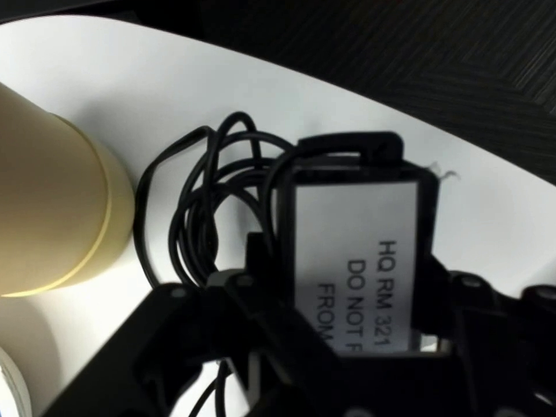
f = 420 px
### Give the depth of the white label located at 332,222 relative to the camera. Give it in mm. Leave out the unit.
135

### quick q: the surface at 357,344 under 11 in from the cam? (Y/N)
Y

